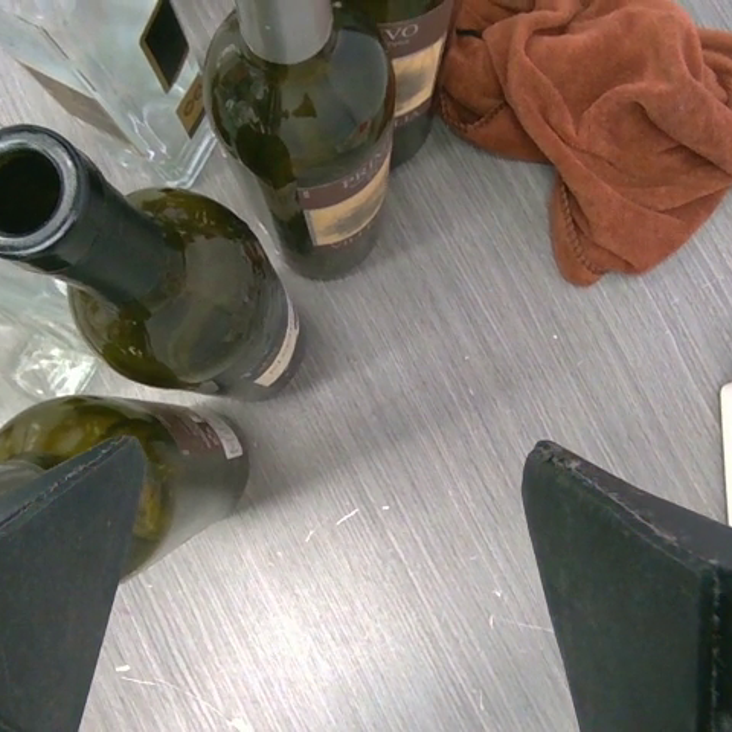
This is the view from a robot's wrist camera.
Operator: Turned a quarter turn counterclockwise, would the wine bottle at (301,87) sit above the dark bottle at (179,301) in the picture?
a) no
b) yes
Robot: b)
Operator: Trimming the picture from its right side, which would disappear sooner: the wine bottle at (301,87) or the dark bottle at (179,301)?
a) the dark bottle
b) the wine bottle
Robot: b)
